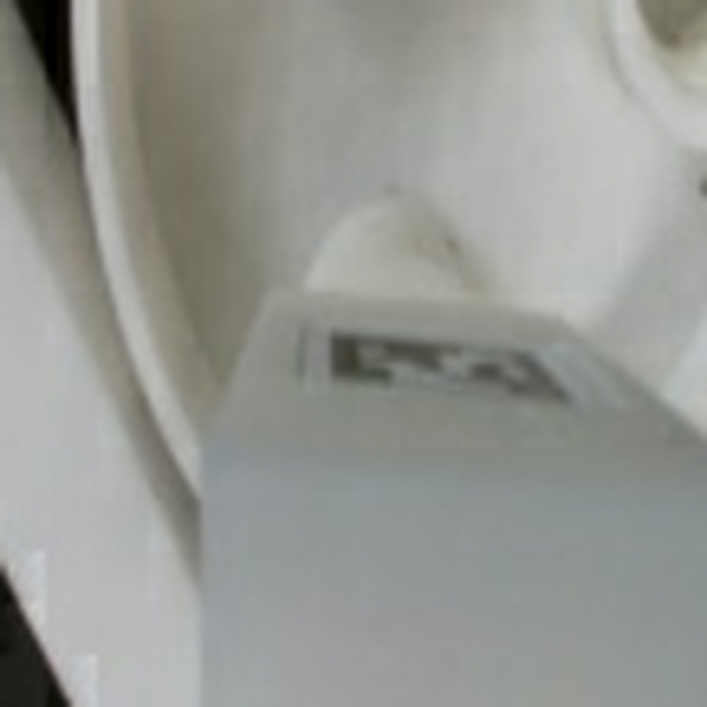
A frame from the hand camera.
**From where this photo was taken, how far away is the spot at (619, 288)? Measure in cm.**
15.9 centimeters

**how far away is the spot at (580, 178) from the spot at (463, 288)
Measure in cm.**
2.0 centimeters

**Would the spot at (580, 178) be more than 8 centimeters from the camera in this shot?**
yes

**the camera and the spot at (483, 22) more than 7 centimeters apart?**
yes

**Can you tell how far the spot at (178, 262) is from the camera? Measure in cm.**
15.3 centimeters

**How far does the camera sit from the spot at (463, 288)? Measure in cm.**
15.6 centimeters

